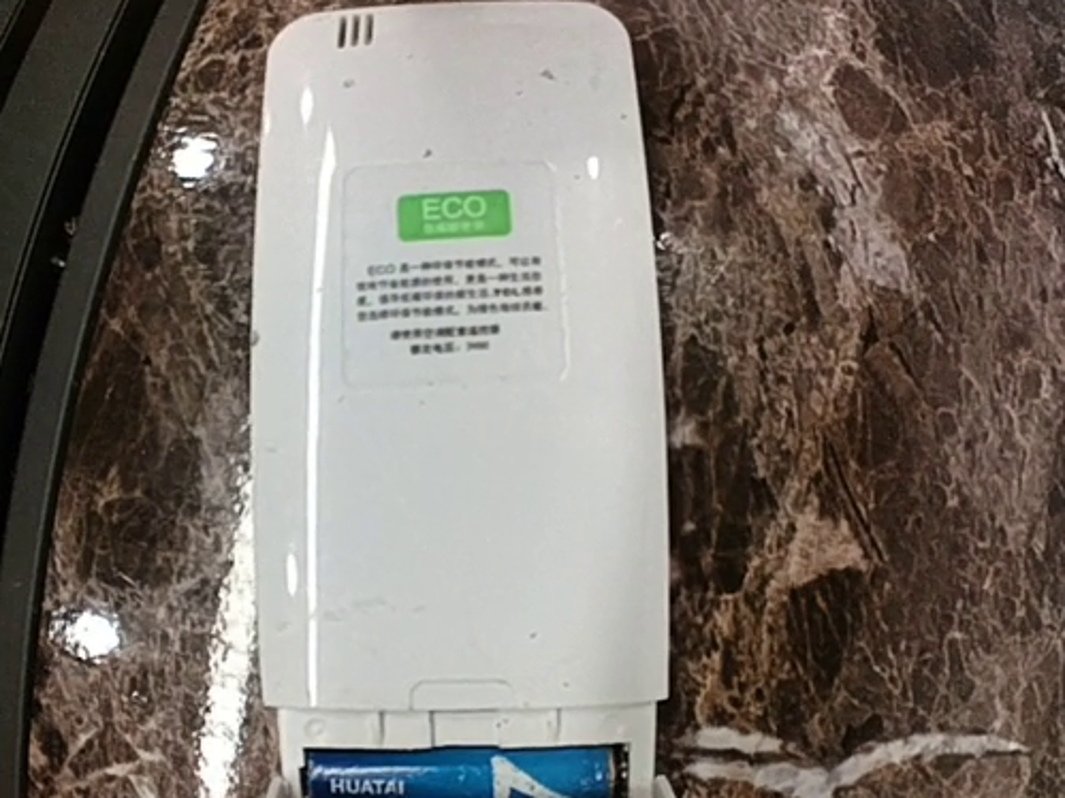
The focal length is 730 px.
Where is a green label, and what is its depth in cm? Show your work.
Location: (459, 214)
Edges: (397, 218), (508, 212)
Size in the image = sqrt((508 - 397)**2 + (218 - 212)**2) = 111 px
True size ~ 1.5 cm
Depth = focal length * true size / size in the image = 730 * 1.5 / 111 = 9.9 cm
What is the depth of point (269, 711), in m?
0.107
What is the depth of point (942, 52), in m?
0.113
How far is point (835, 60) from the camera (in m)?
0.113
